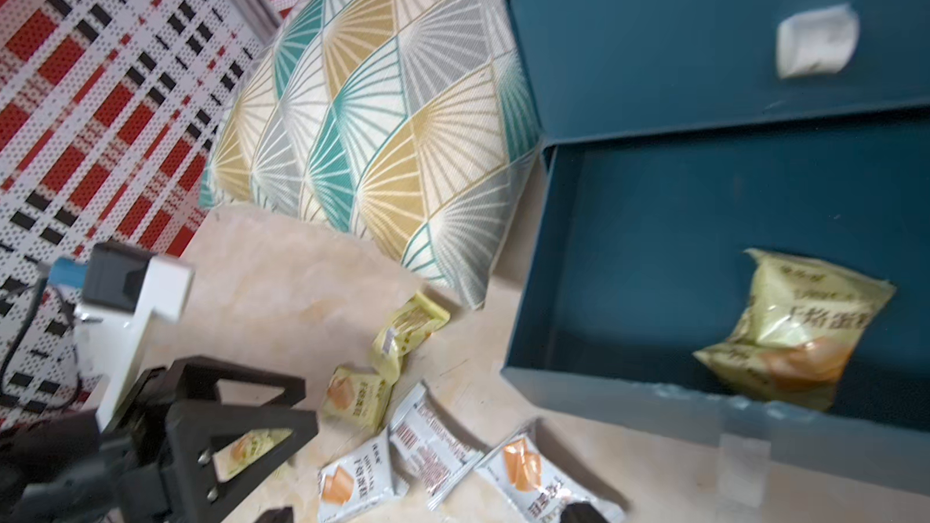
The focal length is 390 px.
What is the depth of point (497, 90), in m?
0.290
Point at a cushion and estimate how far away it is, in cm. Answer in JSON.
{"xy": [378, 134], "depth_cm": 30.3}
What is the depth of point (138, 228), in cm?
65.3
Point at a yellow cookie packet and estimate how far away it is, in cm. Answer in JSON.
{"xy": [420, 317], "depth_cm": 35.2}
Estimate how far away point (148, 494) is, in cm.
20.4
